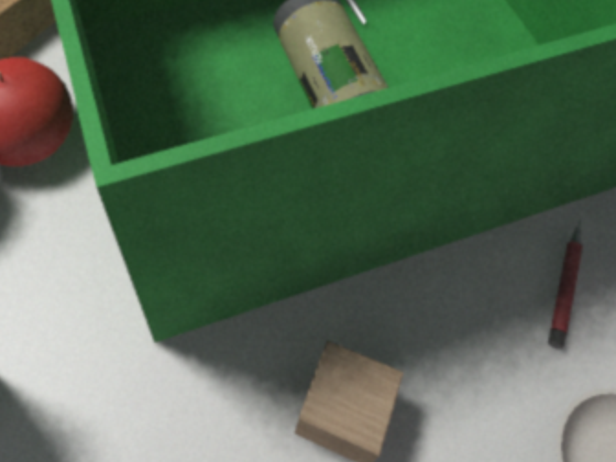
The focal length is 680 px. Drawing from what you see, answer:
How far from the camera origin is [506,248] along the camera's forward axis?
0.53 m

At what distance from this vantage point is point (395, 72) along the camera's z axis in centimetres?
58.8

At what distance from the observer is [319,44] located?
0.52 metres

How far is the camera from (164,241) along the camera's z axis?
1.138 feet

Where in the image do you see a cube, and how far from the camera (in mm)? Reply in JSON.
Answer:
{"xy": [349, 404], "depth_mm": 425}

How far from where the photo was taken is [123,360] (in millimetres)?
472

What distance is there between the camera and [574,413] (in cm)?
46.7

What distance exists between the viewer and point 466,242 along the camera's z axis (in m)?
0.53

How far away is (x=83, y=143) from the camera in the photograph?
538 mm
